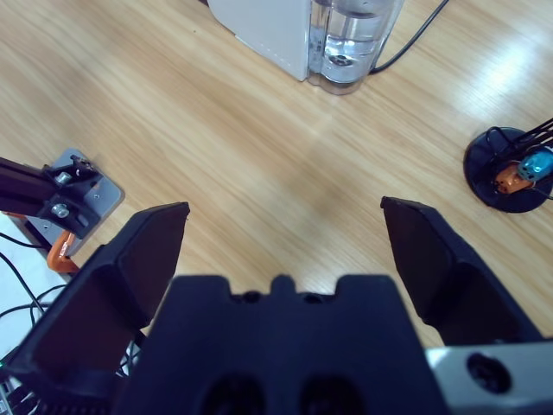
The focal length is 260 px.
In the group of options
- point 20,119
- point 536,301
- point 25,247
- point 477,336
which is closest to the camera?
point 477,336

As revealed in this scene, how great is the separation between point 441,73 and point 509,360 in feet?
1.357

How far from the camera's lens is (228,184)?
13.31 inches

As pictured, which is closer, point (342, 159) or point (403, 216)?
point (403, 216)

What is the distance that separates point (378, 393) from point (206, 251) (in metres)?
0.306

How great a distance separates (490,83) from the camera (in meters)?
0.342

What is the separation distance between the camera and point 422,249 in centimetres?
9.2

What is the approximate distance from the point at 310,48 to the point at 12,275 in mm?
487

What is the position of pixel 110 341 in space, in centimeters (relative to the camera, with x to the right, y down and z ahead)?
(-5.3, 3.8, 7.8)

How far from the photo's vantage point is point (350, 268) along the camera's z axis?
0.314 meters

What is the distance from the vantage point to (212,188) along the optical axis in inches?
13.32

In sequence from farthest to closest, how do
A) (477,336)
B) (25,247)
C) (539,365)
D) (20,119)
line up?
(20,119), (25,247), (477,336), (539,365)

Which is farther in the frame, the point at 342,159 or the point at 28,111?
the point at 28,111

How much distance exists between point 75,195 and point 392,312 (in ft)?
1.296

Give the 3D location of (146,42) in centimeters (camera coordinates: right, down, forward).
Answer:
(-20.5, -26.3, 37.9)

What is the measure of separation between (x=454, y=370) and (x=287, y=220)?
0.928 ft

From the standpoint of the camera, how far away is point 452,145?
33.2 centimetres

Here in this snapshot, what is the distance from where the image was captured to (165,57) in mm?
374

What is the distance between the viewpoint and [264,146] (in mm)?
344

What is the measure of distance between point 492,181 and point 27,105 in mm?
655

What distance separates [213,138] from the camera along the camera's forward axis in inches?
13.76

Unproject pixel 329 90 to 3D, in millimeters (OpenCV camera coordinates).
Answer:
(62, -173, 346)

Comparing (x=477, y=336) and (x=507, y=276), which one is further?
(x=507, y=276)
